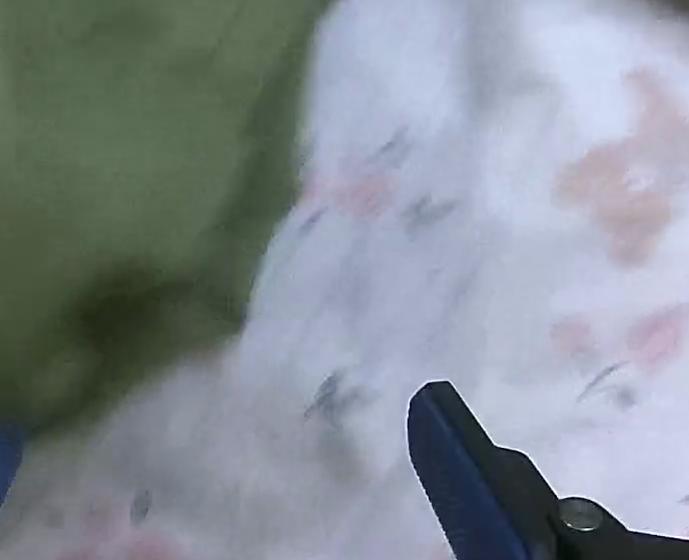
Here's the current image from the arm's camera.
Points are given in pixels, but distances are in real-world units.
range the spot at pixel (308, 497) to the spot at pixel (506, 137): 12 cm
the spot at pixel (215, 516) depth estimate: 18 cm
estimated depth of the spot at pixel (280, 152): 18 cm
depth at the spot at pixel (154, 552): 17 cm
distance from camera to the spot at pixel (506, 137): 18 cm
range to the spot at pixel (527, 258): 18 cm
